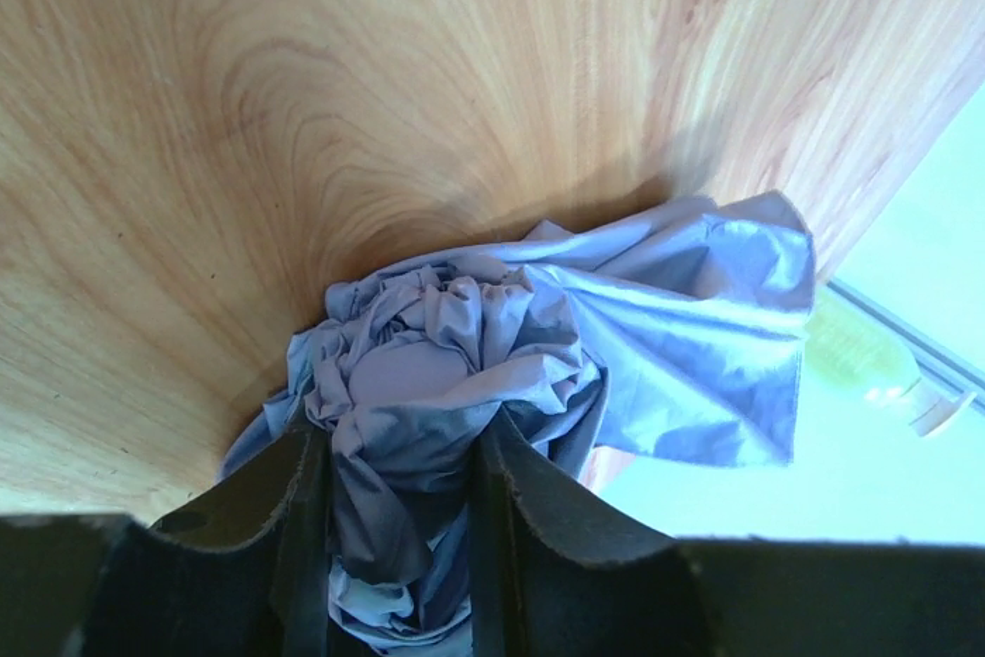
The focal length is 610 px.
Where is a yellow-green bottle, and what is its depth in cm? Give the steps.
Pixel: (861, 362)
Opposite edges: (858, 397), (899, 338)
Apparent size = √((899 - 858)² + (397 - 338)²) = 72 px
True size ≈ 7.4 cm
Depth = focal length · true size / apparent size = 610 · 7.4 / 72 = 62.7 cm
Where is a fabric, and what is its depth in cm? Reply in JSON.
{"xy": [617, 329], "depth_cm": 17.5}
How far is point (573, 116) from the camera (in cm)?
15.1
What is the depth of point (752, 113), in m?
0.226
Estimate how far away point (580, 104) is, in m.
0.149
